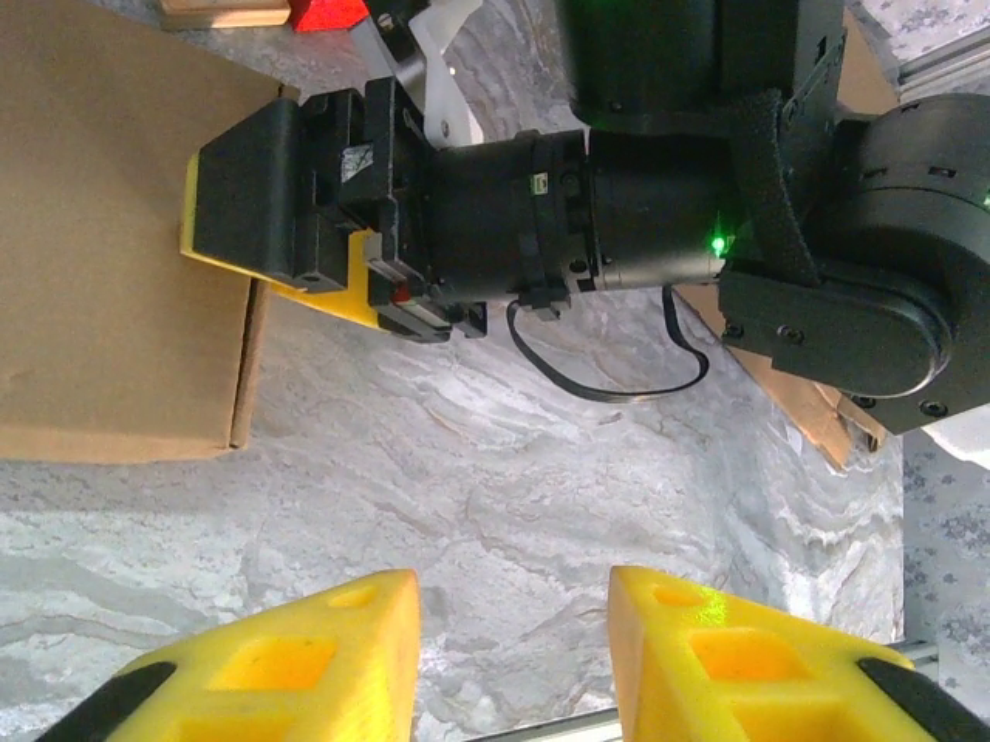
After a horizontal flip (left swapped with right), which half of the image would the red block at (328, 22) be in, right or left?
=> right
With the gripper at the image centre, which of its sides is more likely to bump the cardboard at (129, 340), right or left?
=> left
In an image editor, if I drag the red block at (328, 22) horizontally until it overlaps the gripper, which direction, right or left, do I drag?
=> right
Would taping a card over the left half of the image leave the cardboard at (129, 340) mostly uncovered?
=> no
